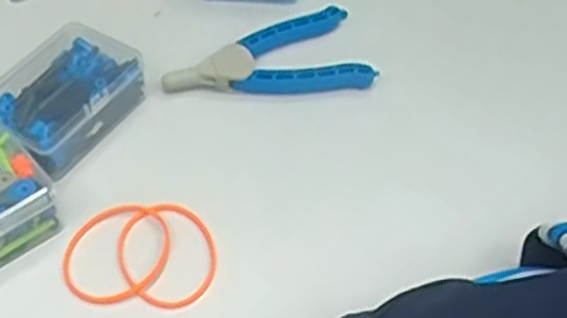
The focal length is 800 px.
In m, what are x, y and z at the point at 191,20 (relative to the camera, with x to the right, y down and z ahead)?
(-0.067, -0.100, 0.576)

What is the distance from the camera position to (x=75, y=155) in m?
0.464

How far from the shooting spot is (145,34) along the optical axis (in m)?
0.564

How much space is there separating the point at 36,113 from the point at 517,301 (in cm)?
28.0

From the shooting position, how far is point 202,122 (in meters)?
0.527

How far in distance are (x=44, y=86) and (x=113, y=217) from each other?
9.9 cm

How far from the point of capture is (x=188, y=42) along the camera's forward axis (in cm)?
56.8

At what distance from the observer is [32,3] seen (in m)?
0.576

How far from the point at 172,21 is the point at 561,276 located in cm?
32.4

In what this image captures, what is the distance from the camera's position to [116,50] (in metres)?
0.502

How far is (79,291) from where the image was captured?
0.419 m

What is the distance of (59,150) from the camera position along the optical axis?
454 millimetres

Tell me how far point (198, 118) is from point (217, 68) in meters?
0.037

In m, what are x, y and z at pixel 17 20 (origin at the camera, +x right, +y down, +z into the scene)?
(-0.192, -0.101, 0.564)

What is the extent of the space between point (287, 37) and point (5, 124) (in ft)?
0.650

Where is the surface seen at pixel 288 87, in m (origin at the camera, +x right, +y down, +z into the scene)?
(0.002, -0.045, 0.514)

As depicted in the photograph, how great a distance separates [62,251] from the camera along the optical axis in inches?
17.06
